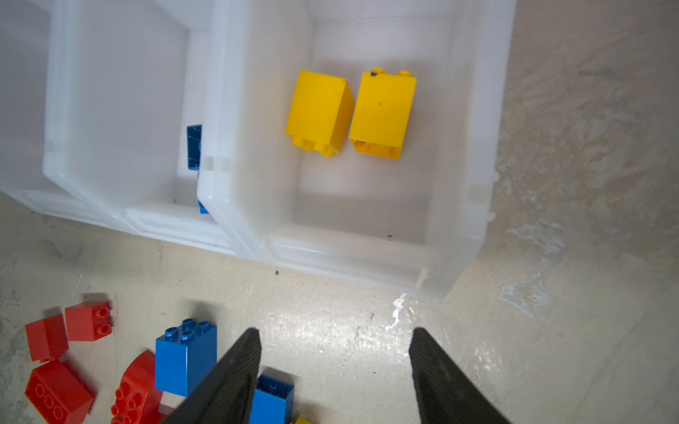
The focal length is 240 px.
**Question:** Measure how far the point at <473, 84> and the blue lego at <273, 400> are from each other.
1: 43 cm
2: 12 cm
3: 23 cm
**Answer:** 3

**Question:** Taking depth into account, what's the distance between the point at <546, 222> and the point at <209, 159>?
1: 10 cm
2: 20 cm
**Answer:** 2

**Question:** Distance of the point at <95, 151> from the lens?
1: 16 cm
2: 7 cm
3: 3 cm
4: 35 cm
**Answer:** 1

